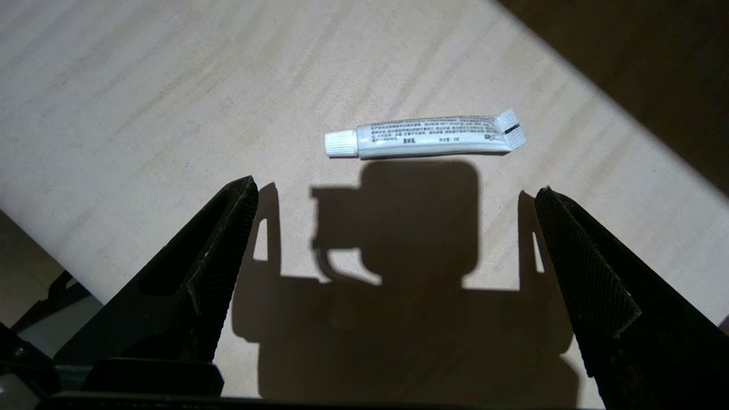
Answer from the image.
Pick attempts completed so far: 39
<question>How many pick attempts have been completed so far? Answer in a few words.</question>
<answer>39 pick attempts</answer>
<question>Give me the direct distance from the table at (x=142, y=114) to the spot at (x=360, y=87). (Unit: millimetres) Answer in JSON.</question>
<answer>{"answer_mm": 85}</answer>
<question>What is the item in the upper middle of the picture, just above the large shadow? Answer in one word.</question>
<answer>Tube</answer>
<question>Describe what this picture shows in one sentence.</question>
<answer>A small white tube with printed text lies on a pale wooden surface between two black gripper fingers, with the gripper's dark shadow falling below it.</answer>
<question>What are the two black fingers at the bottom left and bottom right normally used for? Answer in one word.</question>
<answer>Gripping</answer>
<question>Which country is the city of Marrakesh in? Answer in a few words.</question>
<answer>Morocco</answer>
